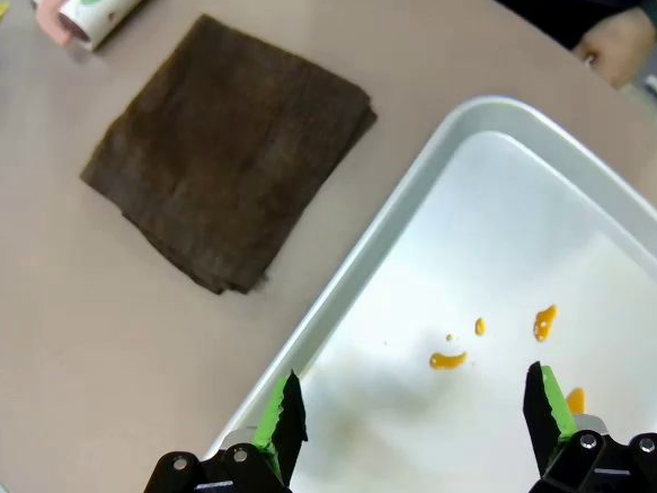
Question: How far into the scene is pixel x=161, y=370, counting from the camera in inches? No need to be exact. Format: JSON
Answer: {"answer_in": 9}

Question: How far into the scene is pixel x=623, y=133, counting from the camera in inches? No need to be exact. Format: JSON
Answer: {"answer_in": 10}

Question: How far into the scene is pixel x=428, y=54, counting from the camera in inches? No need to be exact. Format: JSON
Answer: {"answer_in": 11}

